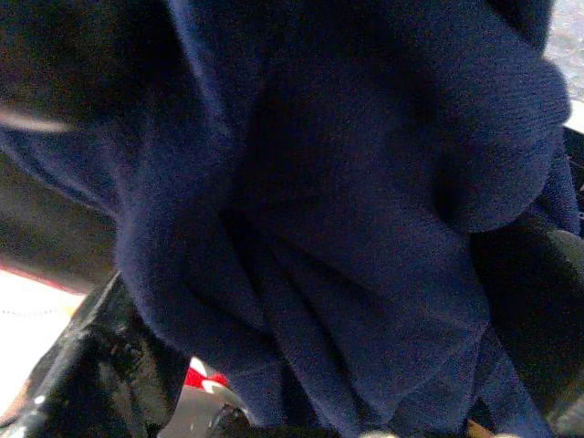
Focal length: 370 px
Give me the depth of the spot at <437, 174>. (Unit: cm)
around 6.5 centimetres
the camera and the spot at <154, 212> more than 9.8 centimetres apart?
no
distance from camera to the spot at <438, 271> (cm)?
around 7.4 centimetres
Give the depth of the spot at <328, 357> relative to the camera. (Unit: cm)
around 8.3 centimetres
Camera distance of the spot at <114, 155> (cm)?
around 5.4 centimetres
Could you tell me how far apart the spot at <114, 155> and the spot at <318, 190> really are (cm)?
around 3.2 centimetres
